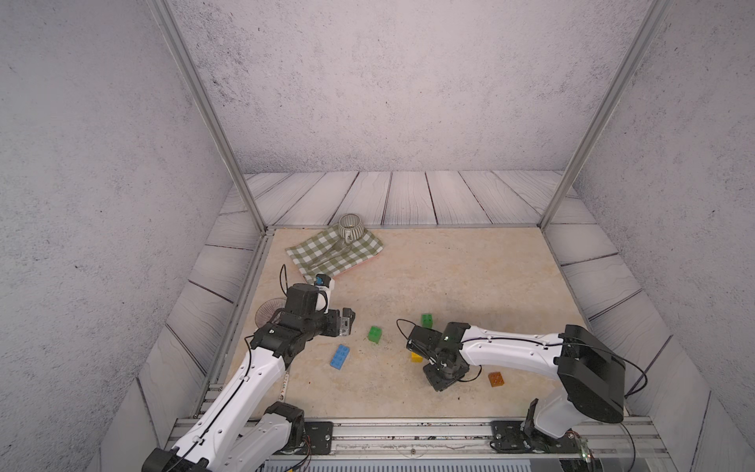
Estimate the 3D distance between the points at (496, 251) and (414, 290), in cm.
38.0
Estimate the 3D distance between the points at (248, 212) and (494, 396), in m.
1.066
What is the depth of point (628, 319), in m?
0.842
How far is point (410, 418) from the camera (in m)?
0.782
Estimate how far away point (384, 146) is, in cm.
101.0
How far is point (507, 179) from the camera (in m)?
1.111
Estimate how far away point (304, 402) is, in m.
0.812
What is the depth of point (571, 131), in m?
0.966
